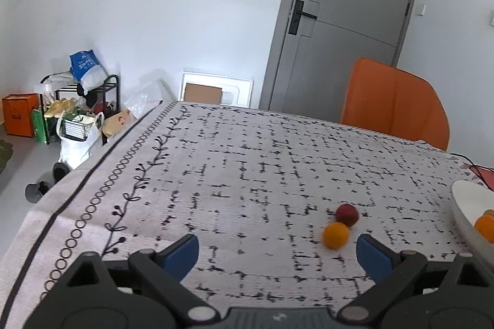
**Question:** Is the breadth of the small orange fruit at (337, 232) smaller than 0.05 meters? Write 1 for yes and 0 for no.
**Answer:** 1

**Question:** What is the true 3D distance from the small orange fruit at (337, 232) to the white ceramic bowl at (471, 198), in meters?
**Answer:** about 0.285 meters

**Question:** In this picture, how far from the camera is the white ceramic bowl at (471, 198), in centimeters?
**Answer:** about 33.9 centimeters

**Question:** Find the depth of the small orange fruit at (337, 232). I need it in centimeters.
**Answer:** about 22.4 centimeters

